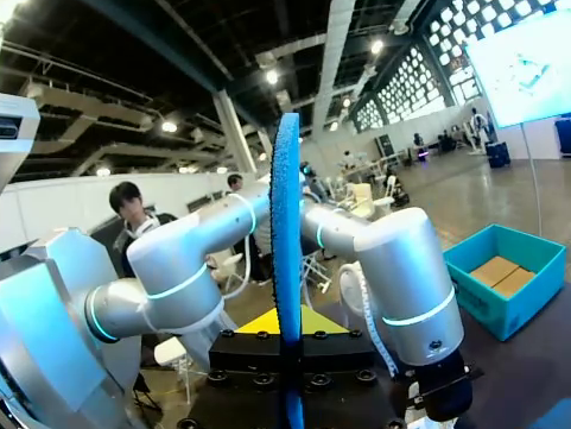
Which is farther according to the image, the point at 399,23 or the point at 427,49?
the point at 427,49

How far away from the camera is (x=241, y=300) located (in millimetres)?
3497

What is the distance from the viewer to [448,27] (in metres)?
4.501

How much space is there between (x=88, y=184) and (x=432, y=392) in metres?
4.131

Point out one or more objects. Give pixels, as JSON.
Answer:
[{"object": "insole", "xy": [287, 232]}]

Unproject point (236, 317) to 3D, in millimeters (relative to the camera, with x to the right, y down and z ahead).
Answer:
(-630, 1320, 2975)

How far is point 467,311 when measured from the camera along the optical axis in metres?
0.570

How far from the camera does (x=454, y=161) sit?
19.665ft

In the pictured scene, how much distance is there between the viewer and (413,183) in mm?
5642

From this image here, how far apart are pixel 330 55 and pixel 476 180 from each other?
4.730 m

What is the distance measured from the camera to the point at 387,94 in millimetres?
7186

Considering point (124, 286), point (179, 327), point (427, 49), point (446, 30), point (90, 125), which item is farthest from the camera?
point (427, 49)

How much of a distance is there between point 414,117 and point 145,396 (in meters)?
8.774

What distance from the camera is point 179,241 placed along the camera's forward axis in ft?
1.208

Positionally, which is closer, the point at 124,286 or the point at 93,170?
the point at 124,286

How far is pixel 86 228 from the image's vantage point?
258.4cm

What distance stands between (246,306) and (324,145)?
533.3cm

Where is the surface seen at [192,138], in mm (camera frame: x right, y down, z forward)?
(-2741, -2236, 6801)
